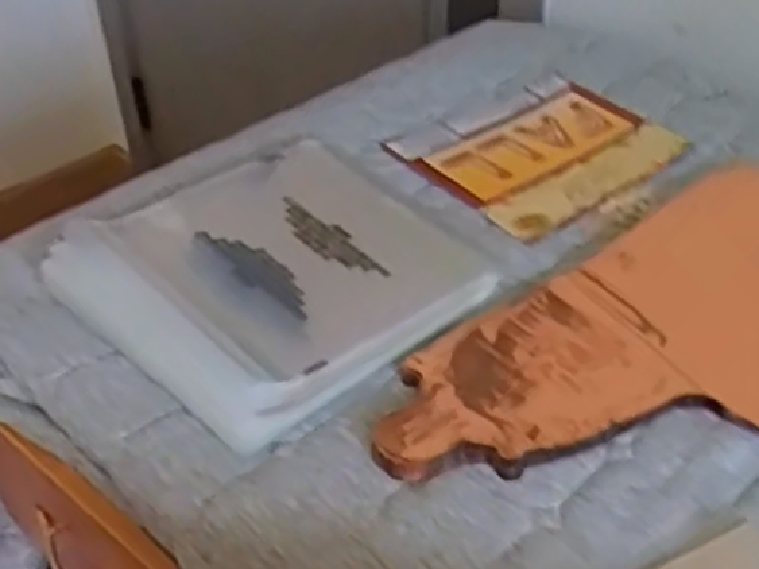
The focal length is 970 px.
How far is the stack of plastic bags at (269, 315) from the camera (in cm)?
62.3
